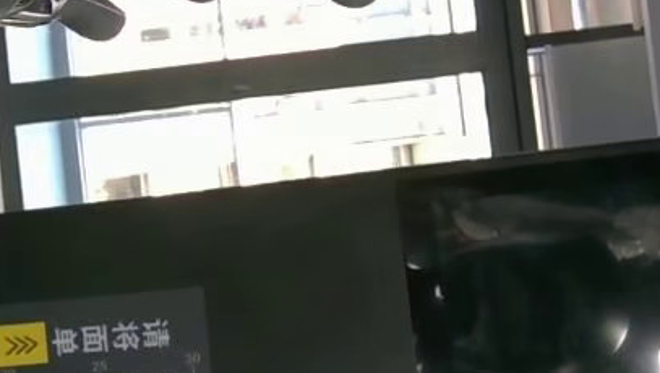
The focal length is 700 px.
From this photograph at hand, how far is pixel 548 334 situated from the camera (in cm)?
31.7

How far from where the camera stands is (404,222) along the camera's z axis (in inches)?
12.20

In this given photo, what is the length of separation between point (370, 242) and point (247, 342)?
68mm

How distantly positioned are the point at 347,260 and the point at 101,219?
0.108 metres

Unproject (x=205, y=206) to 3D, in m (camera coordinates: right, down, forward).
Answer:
(-0.054, 0.009, 0.300)

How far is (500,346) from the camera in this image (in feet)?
1.033

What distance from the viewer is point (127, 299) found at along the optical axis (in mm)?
296

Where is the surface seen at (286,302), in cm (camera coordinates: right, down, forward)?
(-2.0, 5.0, 30.4)

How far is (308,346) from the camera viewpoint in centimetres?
30.5

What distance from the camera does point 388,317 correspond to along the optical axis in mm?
309

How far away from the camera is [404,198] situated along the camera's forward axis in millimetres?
310

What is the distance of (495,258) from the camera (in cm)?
31.5

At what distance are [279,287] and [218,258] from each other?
0.096 ft

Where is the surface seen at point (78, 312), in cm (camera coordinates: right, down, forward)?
(-10.9, 5.5, 29.4)

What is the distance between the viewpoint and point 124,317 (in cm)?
29.6

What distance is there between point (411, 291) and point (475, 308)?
2.8 cm

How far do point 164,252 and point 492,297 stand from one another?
0.461ft
